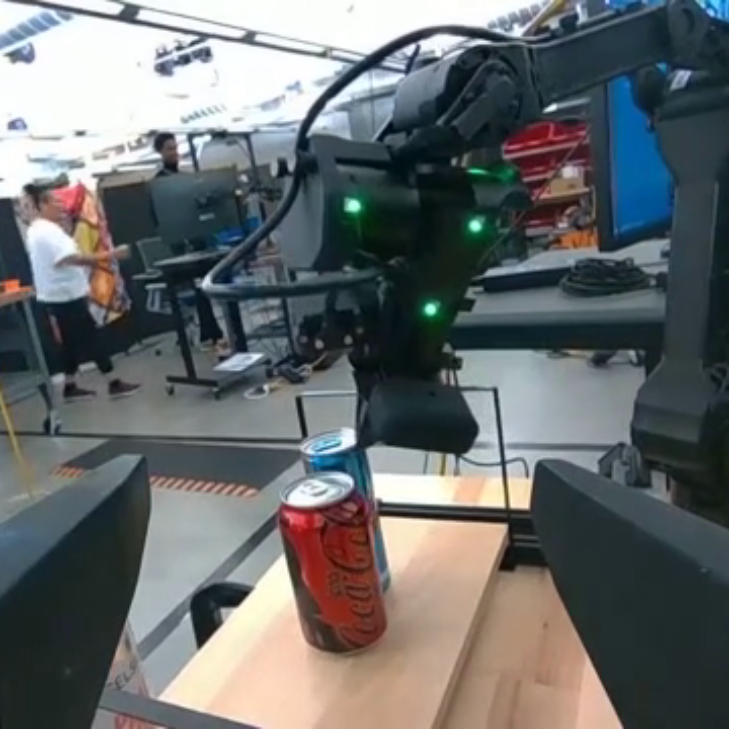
Operator: How far forward until the jaws are level with the blue can? I need it in mm. Just the number.
Robot: 371
